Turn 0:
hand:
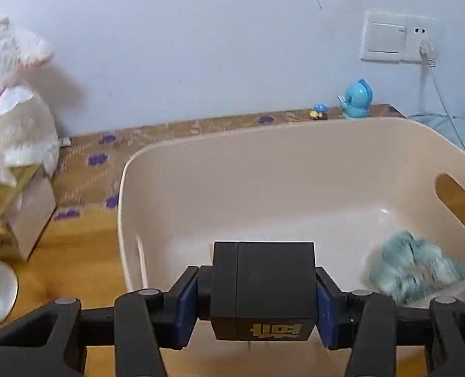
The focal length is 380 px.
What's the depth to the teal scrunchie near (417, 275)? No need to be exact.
Roughly 29 cm.

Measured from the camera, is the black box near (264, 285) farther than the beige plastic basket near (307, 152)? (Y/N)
N

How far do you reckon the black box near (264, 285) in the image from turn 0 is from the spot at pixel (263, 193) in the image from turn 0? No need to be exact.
Looks like 25 cm.

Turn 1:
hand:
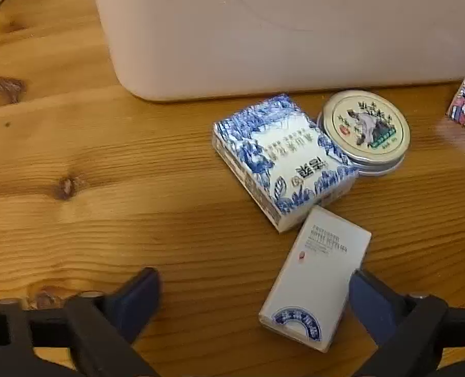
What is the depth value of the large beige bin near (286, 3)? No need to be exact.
About 16 cm from the camera.

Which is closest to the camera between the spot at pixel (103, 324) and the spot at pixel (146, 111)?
The spot at pixel (103, 324) is nearer.

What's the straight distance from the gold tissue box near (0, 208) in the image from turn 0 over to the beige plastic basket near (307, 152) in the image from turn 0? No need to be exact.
Around 31 cm.

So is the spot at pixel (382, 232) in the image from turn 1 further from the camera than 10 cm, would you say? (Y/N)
Y

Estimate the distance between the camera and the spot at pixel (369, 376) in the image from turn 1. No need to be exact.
Roughly 6 cm.

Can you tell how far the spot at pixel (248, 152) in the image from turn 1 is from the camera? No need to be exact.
About 19 cm from the camera.

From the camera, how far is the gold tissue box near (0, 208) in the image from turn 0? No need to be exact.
Around 33 cm.

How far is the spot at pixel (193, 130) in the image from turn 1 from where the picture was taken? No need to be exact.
22 cm, roughly.

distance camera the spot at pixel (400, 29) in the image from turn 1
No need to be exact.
Roughly 19 cm from the viewpoint.

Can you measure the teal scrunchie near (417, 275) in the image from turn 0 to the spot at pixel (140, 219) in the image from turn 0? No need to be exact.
Around 24 cm.

